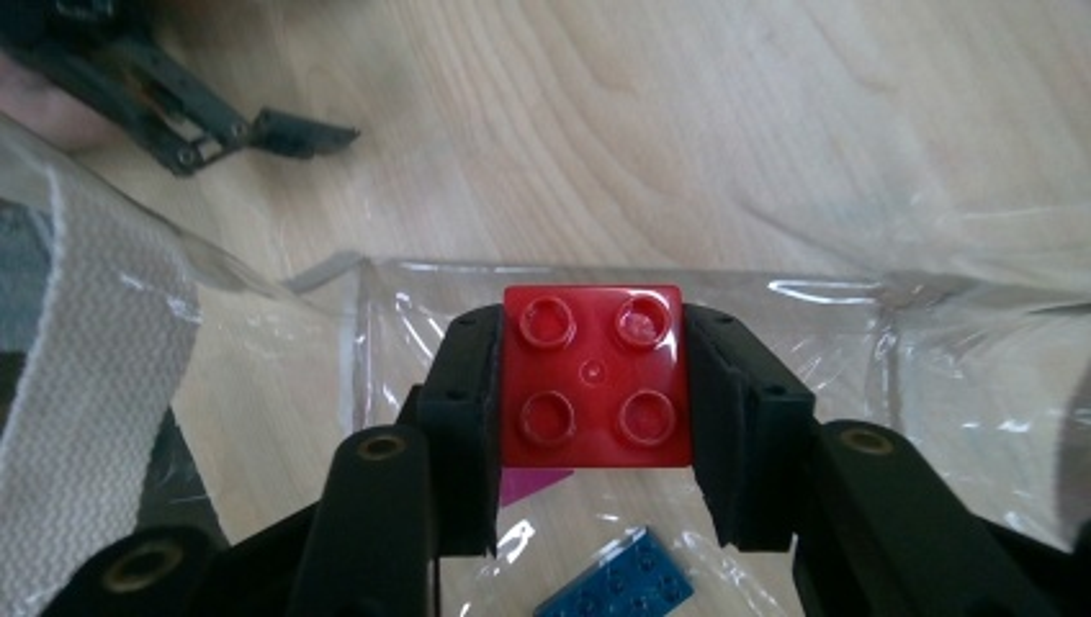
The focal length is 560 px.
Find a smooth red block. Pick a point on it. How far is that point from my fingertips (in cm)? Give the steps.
Where the fingertips would meet: pixel (588, 341), depth ~ 11.2 cm
Smooth red block: pixel (593, 386), depth ~ 9.8 cm
Forward = object depth - fingertip depth = 9.8 - 11.2 = -1.4 cm
Right of the fingertips ~ 0.0 cm
Down from the fingertips ~ 0.7 cm
Distance = sqrt(forward**2 + right**2 + down**2) = sqrt((-1.4)**2 + 0.0**2 + 0.7**2) = 1.6 cm
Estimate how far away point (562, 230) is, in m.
0.247
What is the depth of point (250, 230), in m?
0.260
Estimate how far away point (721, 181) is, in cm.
24.1
